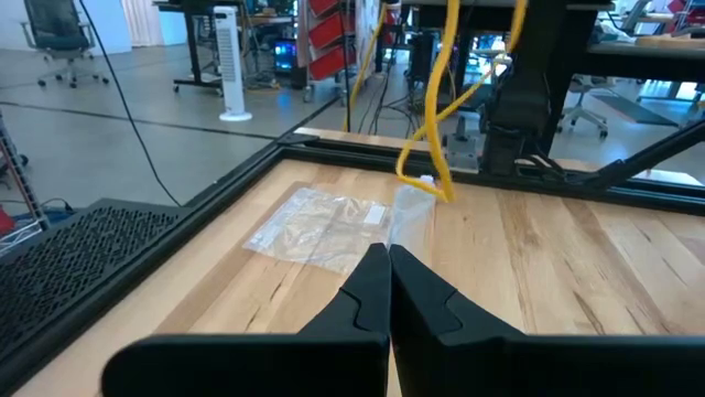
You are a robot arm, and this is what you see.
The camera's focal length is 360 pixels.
* **distance camera to the spot at pixel <642, 65>:** 29.0 in
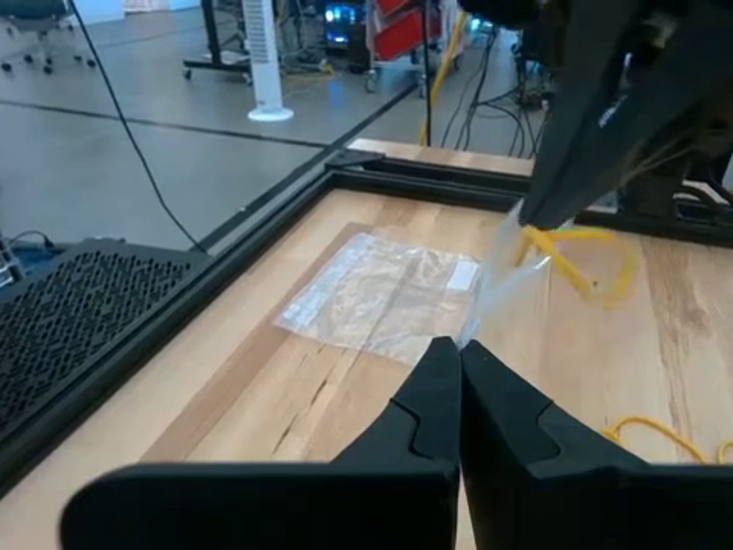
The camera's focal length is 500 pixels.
* **distance camera to the spot at pixel <611, 420>:** 12.1 in
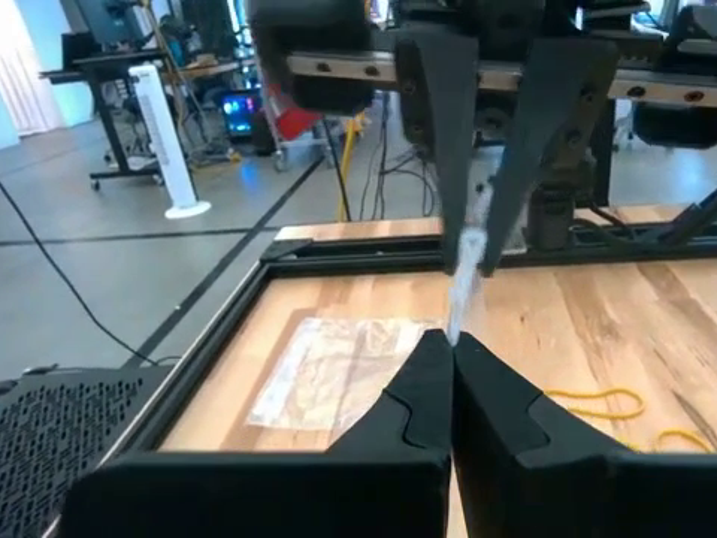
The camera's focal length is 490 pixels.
* **distance camera to the spot at pixel <429, 242>:** 25.2 in
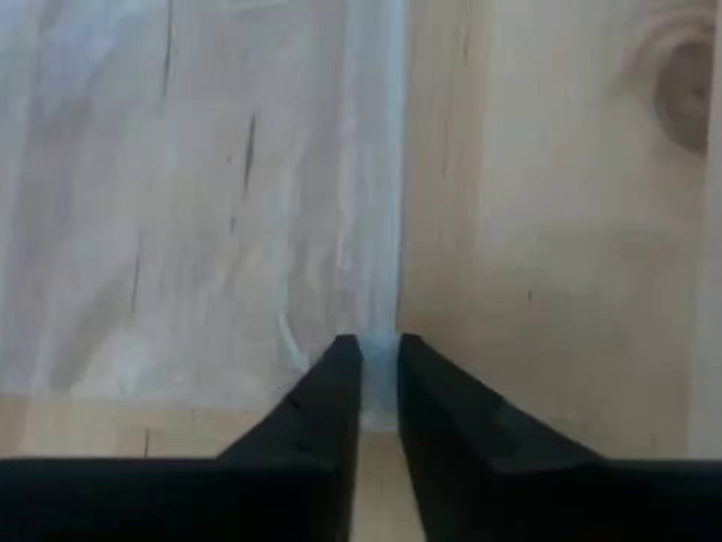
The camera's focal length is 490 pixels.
* **distance camera to the spot at pixel <325, 184>:** 4.1 in
